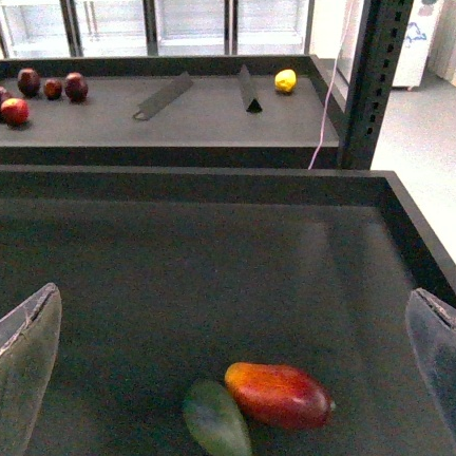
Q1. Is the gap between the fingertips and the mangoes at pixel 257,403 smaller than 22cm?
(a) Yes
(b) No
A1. (b)

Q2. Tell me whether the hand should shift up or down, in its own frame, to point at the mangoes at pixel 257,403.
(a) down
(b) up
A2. (a)

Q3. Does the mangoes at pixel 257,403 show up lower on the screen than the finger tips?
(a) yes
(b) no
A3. (a)

